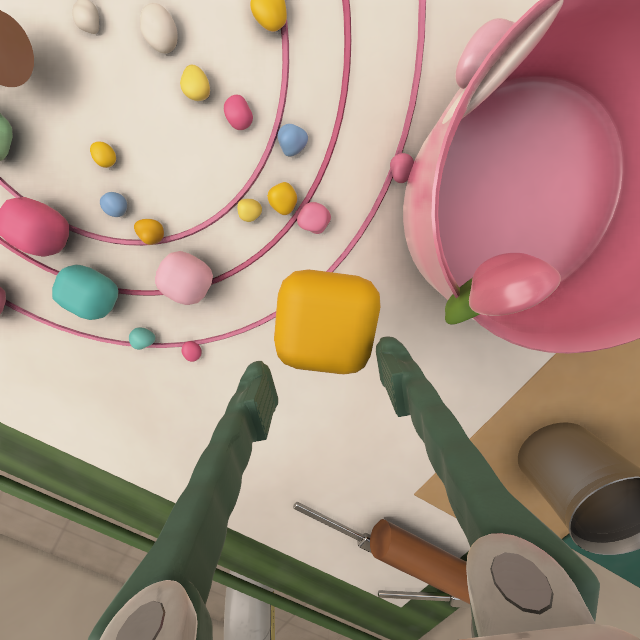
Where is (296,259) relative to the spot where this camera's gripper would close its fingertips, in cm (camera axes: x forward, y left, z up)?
(15.1, 3.1, 10.6)

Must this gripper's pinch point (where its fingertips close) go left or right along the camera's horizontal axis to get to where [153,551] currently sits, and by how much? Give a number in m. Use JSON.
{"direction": "left", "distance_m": 0.049}

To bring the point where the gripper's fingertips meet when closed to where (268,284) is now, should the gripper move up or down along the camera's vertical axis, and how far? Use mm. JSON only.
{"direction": "up", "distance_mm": 77}

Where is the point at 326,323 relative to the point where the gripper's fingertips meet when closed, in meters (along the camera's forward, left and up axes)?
(-0.018, 0.000, 0.032)

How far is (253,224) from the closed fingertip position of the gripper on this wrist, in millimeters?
215

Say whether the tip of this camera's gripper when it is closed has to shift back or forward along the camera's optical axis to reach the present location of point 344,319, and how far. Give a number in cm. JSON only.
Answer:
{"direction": "back", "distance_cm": 1.9}

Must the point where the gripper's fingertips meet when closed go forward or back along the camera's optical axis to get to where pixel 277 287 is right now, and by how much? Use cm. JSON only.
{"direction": "forward", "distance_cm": 16.1}

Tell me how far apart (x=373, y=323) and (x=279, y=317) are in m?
0.056

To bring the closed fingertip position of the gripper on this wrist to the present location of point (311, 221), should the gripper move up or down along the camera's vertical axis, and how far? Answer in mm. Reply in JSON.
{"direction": "up", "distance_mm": 141}

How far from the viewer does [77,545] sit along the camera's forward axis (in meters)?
1.543

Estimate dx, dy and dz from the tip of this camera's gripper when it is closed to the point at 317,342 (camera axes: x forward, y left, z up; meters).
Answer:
(-0.015, 0.005, 0.021)

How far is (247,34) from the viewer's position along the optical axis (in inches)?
10.32

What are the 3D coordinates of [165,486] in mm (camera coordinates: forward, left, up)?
(431, 243, -262)

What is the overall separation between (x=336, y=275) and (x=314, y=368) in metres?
0.058

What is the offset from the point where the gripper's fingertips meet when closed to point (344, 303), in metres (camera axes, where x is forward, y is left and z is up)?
(-0.021, -0.010, 0.043)

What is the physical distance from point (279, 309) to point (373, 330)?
5.7 cm

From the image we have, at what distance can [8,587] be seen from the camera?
4.567 ft

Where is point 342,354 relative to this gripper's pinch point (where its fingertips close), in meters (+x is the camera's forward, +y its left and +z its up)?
(-0.013, -0.010, 0.014)

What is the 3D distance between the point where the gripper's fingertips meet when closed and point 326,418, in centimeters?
24.2

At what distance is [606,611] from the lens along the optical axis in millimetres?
1196
